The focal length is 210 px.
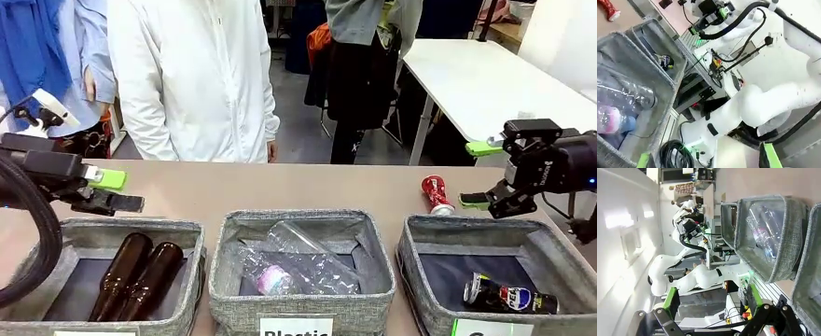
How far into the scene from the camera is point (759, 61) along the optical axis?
3.722 metres

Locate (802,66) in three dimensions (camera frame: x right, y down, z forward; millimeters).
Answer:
(1783, -359, 3695)

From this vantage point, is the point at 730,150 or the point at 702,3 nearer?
the point at 702,3

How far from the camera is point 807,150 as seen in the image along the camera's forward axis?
117.08 inches

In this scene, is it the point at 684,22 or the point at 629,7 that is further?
the point at 684,22

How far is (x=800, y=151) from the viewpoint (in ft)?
9.924

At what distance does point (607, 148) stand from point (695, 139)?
1.977 ft

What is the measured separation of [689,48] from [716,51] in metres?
0.393

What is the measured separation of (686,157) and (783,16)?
66.1 centimetres

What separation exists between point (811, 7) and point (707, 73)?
2.623m

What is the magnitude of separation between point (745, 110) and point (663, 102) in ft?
1.166

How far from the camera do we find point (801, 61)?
3653mm

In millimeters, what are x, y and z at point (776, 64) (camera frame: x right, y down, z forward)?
(1257, -362, 3725)

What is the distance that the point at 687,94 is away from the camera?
2265mm

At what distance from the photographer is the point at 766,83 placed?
391.8 centimetres

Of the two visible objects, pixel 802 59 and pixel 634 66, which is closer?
pixel 634 66

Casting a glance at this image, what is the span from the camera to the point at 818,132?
10.154 ft

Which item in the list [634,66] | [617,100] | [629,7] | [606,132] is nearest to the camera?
[606,132]

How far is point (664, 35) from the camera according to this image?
810mm

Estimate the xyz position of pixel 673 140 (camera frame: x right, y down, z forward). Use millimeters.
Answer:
(-137, 217, 777)

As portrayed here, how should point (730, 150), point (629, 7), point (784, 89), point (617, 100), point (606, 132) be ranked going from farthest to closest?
point (730, 150) > point (629, 7) > point (784, 89) > point (617, 100) > point (606, 132)

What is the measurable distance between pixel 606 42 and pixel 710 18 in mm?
295

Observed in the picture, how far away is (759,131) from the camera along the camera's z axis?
2761mm
